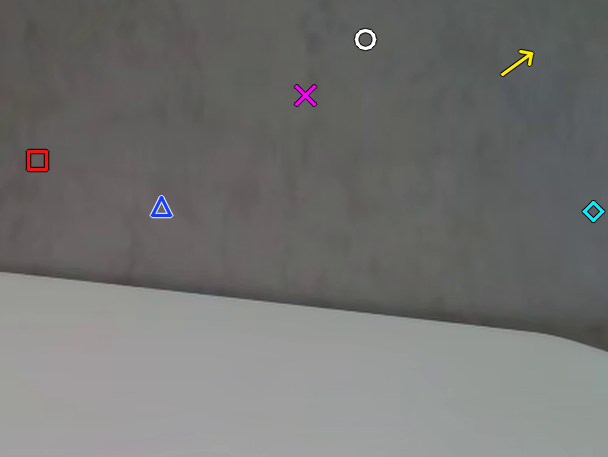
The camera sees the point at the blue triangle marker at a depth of 52 centimetres.
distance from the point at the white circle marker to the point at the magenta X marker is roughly 4 centimetres
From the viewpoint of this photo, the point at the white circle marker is 49 centimetres away.
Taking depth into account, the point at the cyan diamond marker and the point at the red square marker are 31 centimetres apart.
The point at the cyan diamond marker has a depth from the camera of 50 centimetres.
